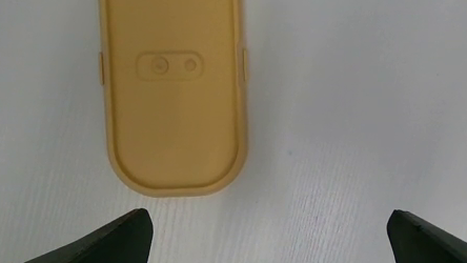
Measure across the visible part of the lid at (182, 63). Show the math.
Actual span ≈ 10.2 cm
Opposite edges: (101, 65), (245, 63)
Span in the image = √((245 - 101)² + (65 - 63)²) = 144 px
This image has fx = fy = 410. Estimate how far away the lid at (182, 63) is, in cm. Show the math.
Distance from the camera = focal length · actual span / span in the image = 410 · 10.2 / 144 = 29.0 cm
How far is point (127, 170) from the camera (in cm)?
29.4
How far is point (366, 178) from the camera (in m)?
0.313
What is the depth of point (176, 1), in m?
0.289
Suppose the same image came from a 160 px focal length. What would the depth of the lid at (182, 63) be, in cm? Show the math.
Distance from the camera = focal length · actual span / span in the image = 160 · 10.2 / 144 = 11.3 cm
